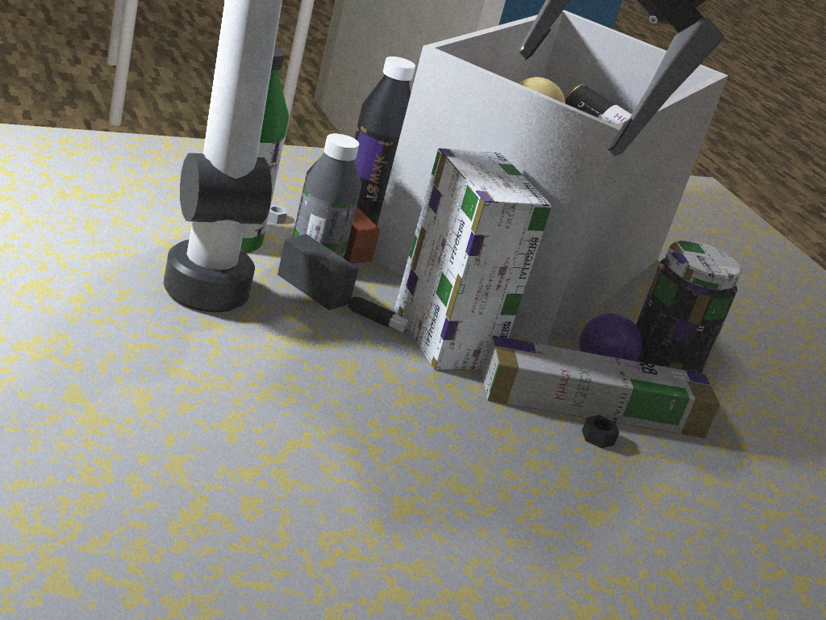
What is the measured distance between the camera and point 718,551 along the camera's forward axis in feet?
3.102

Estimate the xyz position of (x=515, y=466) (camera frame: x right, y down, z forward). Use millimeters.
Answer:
(80, 122, 978)

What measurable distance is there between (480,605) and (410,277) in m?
0.371

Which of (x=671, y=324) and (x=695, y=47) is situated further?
(x=671, y=324)

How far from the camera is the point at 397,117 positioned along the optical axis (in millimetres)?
1231

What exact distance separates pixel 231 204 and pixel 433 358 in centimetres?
21.6

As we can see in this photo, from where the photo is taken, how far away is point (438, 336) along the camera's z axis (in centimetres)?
106.7

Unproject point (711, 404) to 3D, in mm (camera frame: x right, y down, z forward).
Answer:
(256, 81, 1067)

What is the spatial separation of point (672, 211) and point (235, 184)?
1.774 feet

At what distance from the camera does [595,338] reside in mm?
1110

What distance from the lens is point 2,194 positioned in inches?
45.51

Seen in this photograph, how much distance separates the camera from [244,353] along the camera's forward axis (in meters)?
1.023

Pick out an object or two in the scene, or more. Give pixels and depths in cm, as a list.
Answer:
- plug [377, 313]: 111.2 cm

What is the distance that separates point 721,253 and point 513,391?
25.4 cm

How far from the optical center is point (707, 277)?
3.619ft

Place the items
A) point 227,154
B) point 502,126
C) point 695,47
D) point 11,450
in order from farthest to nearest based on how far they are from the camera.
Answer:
point 502,126
point 227,154
point 11,450
point 695,47

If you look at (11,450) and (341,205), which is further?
(341,205)

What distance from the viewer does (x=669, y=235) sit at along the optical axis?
4.813ft
